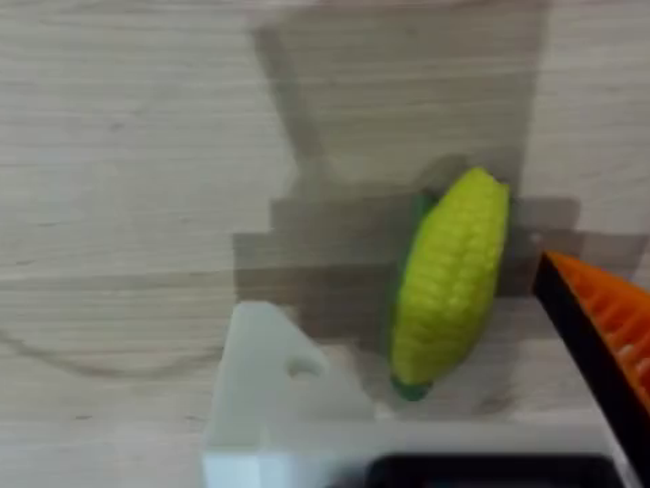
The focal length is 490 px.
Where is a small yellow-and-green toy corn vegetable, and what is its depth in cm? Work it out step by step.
Location: (451, 282)
Edges: (401, 271), (495, 291)
Size in pixels = √((495 − 401)² + (291 − 271)²) = 96 px
True size ≈ 3.3 cm
Depth = focal length × true size / size in pixels = 490 × 3.3 / 96 = 16.8 cm
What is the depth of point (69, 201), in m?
0.17
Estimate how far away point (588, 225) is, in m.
0.19
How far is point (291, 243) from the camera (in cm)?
18.7
